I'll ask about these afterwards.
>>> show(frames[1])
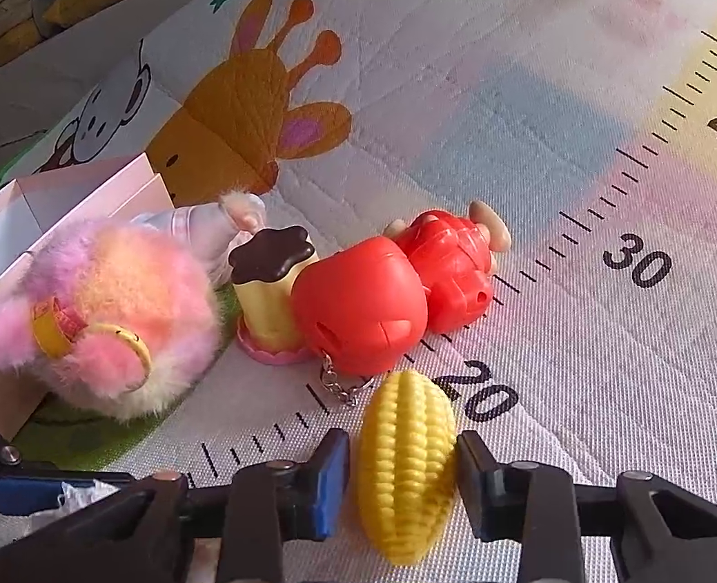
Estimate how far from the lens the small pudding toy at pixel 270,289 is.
0.206 meters.
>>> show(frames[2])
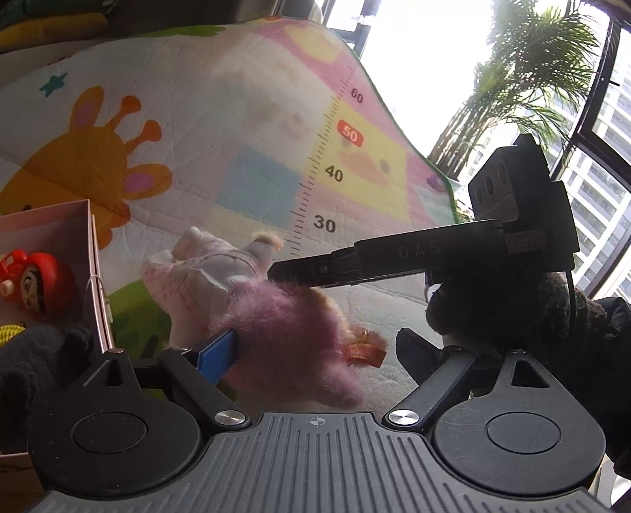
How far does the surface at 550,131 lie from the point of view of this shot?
1.329 meters.
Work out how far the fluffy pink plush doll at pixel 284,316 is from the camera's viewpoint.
0.137 meters.
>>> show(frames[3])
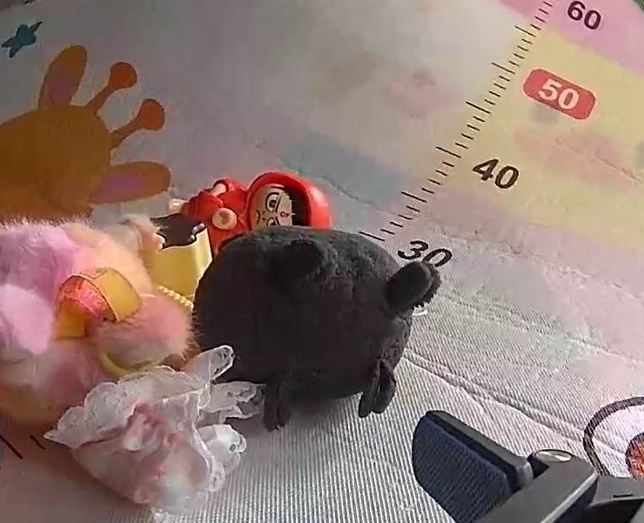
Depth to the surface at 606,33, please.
0.450 meters.
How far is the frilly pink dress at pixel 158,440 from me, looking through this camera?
0.192 meters.
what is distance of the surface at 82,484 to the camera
0.213 meters.
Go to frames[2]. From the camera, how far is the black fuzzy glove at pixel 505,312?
0.147 meters.
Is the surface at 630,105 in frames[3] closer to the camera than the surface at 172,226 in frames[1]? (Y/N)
N.
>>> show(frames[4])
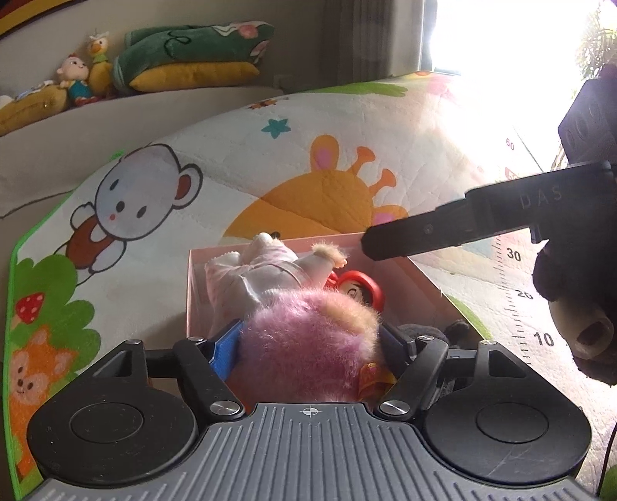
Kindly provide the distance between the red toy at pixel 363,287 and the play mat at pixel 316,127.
0.280 meters.
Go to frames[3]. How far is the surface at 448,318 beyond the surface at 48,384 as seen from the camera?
0.124 meters.
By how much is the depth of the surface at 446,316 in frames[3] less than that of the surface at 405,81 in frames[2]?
1.647 meters.
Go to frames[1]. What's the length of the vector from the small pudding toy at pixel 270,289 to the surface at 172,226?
0.065 meters.
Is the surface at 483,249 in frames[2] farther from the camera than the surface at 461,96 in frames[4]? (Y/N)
N.
